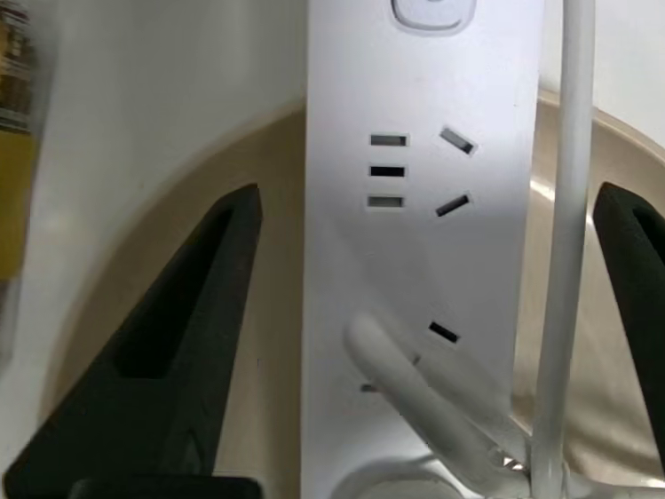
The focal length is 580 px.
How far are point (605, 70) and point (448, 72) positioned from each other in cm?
10.7

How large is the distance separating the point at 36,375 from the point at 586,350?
18.4 centimetres

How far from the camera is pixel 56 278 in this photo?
7.73 inches

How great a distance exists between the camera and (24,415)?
0.197m

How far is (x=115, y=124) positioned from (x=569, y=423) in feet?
0.596

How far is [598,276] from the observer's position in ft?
0.633

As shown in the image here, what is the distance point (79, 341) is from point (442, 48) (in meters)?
0.126

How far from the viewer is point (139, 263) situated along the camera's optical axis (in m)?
0.169

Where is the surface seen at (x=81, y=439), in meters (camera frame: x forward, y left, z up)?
(0.073, 0.030, -0.023)

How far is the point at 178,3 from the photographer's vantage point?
0.193 meters

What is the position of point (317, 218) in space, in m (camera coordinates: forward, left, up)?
(0.131, 0.003, 0.007)

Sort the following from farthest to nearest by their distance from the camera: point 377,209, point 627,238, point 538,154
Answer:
point 538,154
point 377,209
point 627,238

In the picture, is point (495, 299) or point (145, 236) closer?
point (495, 299)

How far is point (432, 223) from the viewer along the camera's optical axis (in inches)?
5.10

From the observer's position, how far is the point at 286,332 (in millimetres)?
193

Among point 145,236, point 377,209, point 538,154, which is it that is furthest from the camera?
point 538,154

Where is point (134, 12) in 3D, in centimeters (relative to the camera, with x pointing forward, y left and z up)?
(19.3, 6.5, 7.8)

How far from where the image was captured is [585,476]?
0.191m

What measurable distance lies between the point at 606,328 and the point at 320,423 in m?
0.110

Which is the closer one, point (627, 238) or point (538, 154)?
point (627, 238)

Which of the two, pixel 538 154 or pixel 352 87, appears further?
pixel 538 154

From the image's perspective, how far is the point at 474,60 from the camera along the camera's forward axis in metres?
0.121

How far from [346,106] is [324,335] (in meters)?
0.053
